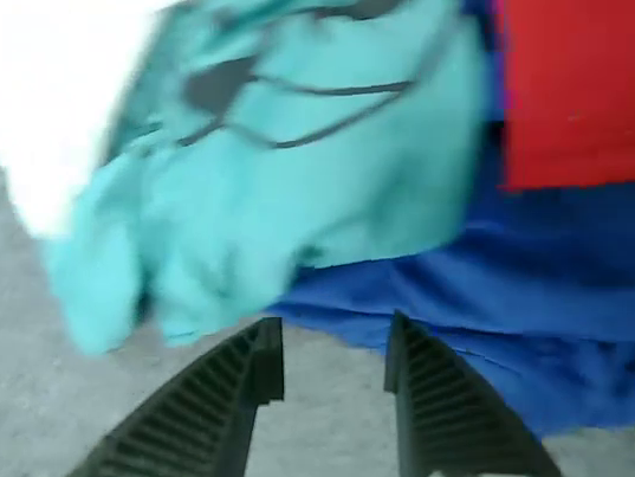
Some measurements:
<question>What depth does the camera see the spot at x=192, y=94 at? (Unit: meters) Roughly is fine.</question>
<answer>0.19 m</answer>
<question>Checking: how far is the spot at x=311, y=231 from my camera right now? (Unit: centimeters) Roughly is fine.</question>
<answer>18 cm</answer>
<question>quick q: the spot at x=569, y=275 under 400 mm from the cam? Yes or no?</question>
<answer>Yes</answer>
